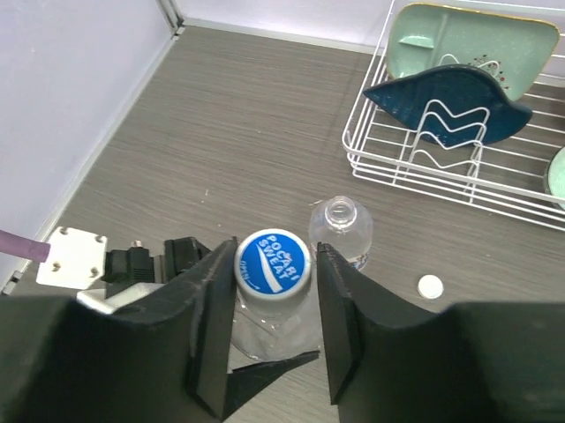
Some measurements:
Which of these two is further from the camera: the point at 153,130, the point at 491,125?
point at 153,130
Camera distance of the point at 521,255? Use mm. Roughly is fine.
471
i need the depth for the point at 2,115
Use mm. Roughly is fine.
541
